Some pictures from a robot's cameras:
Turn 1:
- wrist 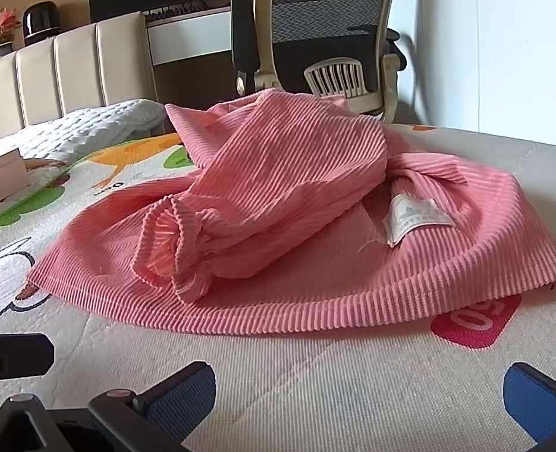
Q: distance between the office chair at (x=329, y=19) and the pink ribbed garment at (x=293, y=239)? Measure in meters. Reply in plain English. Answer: About 1.064 m.
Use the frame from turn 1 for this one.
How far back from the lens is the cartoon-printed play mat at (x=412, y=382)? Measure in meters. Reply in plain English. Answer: Estimated at 0.175 m.
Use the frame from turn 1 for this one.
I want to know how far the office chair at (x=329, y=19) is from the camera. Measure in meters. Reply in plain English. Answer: The depth is 1.146 m.
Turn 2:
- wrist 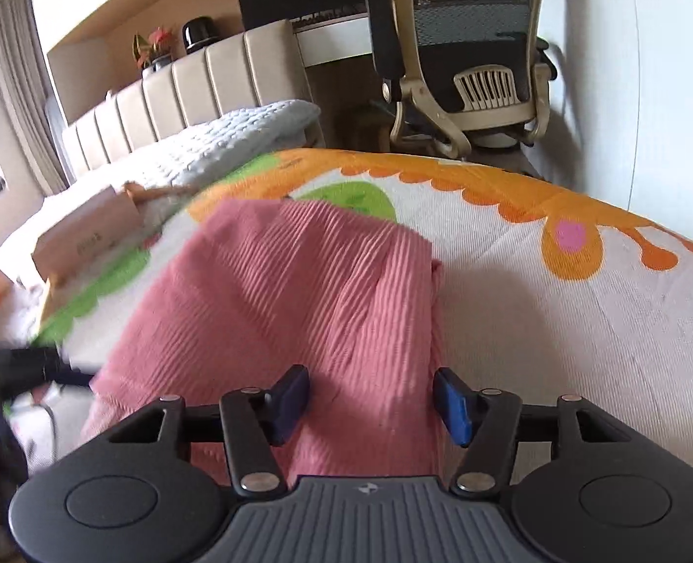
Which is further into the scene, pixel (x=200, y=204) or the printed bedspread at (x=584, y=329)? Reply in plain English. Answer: I'd go with pixel (x=200, y=204).
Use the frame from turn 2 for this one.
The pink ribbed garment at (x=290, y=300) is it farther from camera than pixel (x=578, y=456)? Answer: Yep
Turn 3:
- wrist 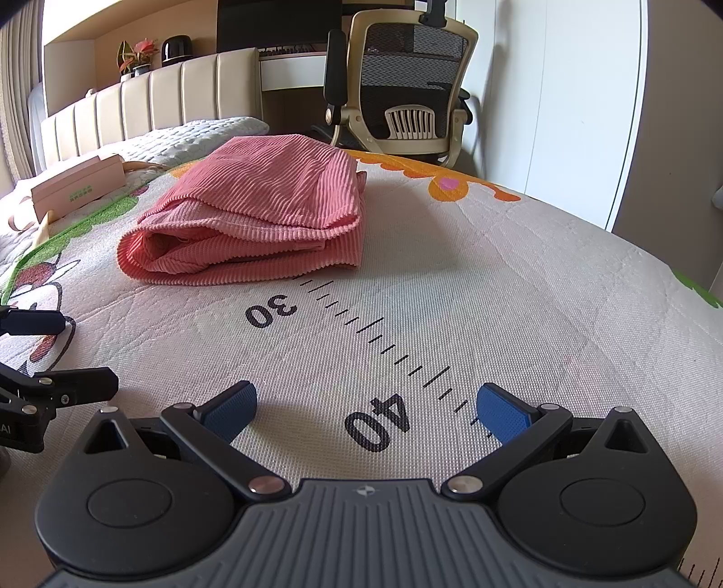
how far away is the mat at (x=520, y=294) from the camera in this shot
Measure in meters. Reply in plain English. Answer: The mat at (x=520, y=294) sits about 0.207 m away.
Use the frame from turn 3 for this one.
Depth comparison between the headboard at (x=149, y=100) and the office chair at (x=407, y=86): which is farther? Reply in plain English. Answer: The headboard is farther.
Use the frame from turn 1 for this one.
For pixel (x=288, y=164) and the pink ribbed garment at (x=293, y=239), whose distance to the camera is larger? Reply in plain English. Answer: Pixel (x=288, y=164) is the more distant one.
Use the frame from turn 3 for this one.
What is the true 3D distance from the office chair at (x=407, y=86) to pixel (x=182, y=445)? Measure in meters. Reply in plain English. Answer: Best guess: 1.152 m.
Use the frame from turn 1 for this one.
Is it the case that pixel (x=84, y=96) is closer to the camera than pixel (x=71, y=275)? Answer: Nope
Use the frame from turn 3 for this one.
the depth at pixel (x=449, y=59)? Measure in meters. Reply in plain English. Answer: Approximately 0.868 m.
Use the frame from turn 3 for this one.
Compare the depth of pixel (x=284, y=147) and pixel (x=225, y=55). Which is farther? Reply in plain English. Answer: The farther one is pixel (x=225, y=55).
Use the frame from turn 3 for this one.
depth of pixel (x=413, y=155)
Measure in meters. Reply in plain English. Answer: About 1.054 m from the camera.
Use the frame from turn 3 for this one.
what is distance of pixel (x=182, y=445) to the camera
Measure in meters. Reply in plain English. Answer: Close to 0.068 m.
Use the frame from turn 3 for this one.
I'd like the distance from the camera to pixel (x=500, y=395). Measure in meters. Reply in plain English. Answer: Maybe 0.110 m.
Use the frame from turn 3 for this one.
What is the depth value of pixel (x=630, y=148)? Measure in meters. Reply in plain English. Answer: Looks like 0.413 m.
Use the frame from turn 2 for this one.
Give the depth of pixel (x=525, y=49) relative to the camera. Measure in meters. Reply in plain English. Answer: 0.790 m.
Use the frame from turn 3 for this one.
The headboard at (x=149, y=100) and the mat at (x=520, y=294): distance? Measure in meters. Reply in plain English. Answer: It comes to 1.738 m.
